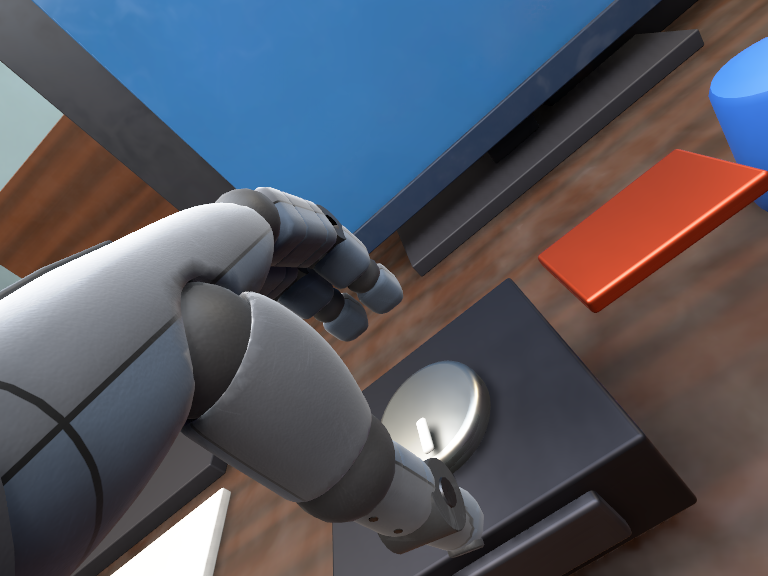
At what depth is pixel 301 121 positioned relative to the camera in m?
0.422

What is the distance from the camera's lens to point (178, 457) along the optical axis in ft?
1.821

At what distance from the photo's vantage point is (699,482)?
18.8 cm

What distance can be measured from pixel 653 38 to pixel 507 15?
0.535ft

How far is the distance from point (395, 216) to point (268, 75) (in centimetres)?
18.1

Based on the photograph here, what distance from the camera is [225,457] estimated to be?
7.5 centimetres

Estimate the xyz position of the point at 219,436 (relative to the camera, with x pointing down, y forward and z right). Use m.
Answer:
(0.024, 0.071, -0.026)

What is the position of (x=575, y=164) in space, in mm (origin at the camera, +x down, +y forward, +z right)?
(-118, 421, 183)

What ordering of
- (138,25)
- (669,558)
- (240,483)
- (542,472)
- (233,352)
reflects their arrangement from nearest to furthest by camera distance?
(233,352)
(542,472)
(669,558)
(138,25)
(240,483)

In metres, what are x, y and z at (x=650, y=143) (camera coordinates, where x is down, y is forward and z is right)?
(-0.120, 0.364, 0.221)

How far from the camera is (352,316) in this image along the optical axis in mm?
175

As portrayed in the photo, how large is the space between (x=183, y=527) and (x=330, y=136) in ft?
1.380

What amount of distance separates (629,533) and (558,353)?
2.69 inches

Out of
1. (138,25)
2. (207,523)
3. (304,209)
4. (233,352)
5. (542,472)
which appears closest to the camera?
(233,352)

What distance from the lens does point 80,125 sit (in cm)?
40.4

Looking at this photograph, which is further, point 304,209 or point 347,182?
point 347,182

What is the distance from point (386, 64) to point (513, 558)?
398 mm

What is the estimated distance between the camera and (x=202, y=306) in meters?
0.069

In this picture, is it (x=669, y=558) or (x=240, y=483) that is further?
(x=240, y=483)

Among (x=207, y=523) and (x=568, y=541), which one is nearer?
(x=568, y=541)

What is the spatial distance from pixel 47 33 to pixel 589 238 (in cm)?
45.7

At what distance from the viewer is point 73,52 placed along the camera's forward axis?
37.9 cm

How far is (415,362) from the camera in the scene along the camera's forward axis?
25.3 centimetres
